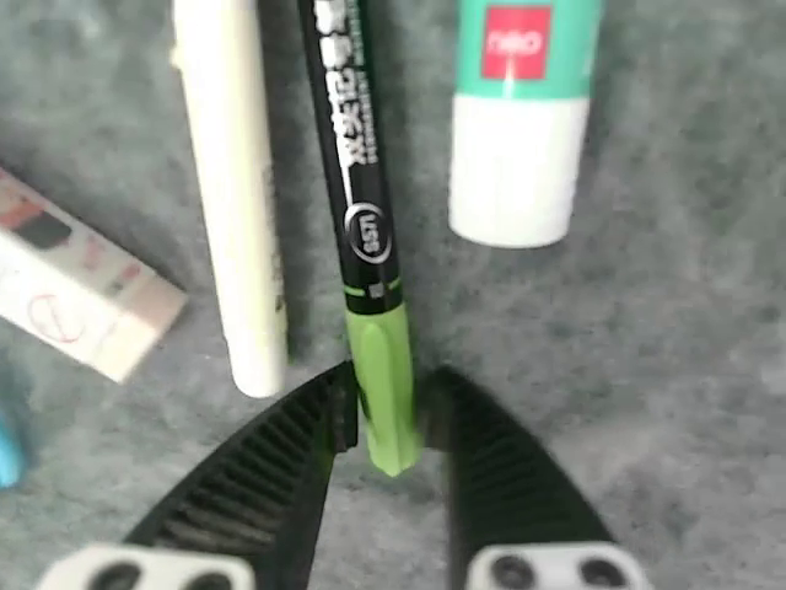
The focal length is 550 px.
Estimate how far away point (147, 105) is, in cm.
9.5
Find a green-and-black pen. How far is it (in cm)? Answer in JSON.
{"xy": [356, 210], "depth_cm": 9.4}
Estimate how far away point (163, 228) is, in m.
0.105
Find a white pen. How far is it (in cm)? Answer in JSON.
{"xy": [232, 198], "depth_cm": 9.2}
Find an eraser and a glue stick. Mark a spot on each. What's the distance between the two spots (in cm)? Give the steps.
Eraser: pixel (74, 288), depth ~ 9.4 cm
Glue stick: pixel (522, 112), depth ~ 7.8 cm
Gap across the image ~ 7.7 cm
Depth gap = 9.4 - 7.8 = 1.6 cm
Distance = sqrt(gap across the image**2 + depth gap**2) = sqrt(7.7**2 + 1.6**2) = 7.9 cm
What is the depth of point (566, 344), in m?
0.114
